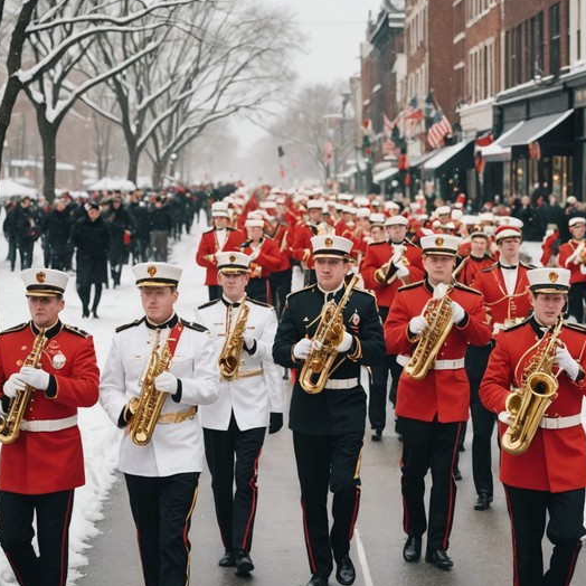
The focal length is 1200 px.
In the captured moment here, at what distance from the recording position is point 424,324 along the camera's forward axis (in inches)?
315

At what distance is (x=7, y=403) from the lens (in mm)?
6869

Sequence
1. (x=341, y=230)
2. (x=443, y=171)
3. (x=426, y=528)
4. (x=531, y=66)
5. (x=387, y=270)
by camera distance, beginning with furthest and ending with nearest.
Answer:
(x=443, y=171)
(x=531, y=66)
(x=341, y=230)
(x=387, y=270)
(x=426, y=528)

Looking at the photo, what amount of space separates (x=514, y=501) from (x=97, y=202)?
55.6 ft

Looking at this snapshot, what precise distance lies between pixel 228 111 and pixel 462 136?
42.8 ft

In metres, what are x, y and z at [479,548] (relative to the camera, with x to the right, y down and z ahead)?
(1.33, 1.83, 8.64)

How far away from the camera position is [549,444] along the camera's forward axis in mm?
6830

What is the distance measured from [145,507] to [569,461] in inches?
96.3

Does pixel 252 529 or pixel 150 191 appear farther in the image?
pixel 150 191

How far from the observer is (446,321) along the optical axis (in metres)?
8.16

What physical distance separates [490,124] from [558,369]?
132 ft

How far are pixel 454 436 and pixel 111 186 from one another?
54209mm

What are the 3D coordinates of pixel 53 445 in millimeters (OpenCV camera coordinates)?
(-1350, 858, 6876)

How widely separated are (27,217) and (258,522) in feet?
73.1

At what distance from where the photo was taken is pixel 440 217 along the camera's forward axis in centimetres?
1865

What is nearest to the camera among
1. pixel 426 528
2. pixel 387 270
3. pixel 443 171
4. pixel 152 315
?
pixel 152 315

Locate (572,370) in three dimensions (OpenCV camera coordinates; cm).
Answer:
(156, 44, 668)

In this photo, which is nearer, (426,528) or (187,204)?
(426,528)

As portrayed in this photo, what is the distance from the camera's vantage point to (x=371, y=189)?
7266cm

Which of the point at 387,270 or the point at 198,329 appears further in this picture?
the point at 387,270

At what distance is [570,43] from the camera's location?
3330cm

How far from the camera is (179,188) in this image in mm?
53304

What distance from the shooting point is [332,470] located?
7887mm
